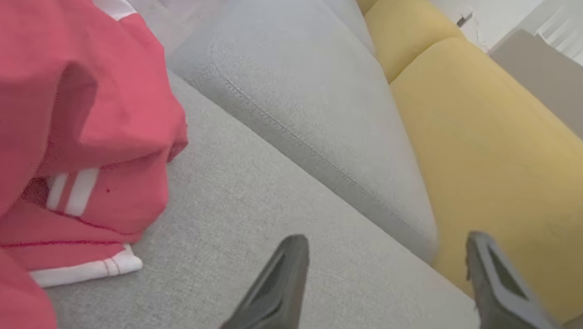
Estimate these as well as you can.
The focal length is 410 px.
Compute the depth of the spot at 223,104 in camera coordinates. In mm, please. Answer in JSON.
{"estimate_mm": 607}
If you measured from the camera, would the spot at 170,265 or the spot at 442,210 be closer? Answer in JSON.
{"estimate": "spot at 170,265"}
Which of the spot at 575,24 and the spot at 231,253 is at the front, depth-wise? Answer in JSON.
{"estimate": "spot at 231,253"}
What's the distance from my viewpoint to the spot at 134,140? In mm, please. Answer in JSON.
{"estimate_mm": 217}
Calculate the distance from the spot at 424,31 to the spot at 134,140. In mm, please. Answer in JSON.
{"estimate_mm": 1678}
